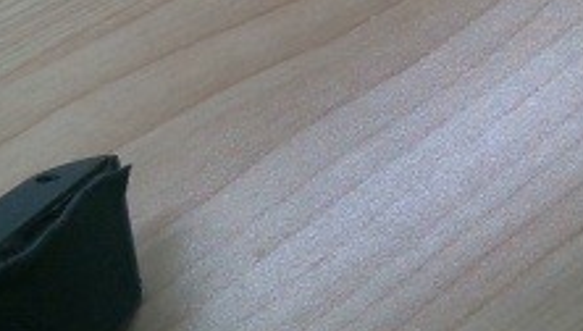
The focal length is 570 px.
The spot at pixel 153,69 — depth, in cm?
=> 11.5 centimetres
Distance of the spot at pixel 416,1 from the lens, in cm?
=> 11.6 centimetres
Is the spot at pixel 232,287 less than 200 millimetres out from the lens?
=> yes
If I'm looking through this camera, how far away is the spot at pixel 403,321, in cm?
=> 8.9 centimetres
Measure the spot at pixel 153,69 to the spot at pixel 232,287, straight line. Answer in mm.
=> 47 millimetres
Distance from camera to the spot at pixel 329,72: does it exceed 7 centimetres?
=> yes
